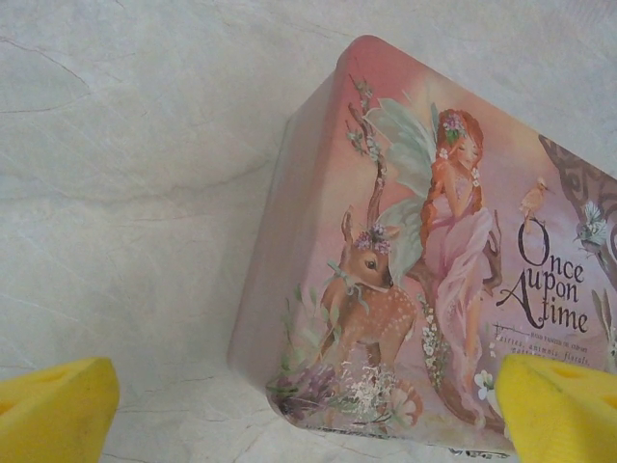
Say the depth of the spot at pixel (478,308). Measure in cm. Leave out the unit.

18.5

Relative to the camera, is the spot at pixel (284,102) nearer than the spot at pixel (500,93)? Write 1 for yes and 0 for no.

1

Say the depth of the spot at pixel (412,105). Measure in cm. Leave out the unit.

18.5

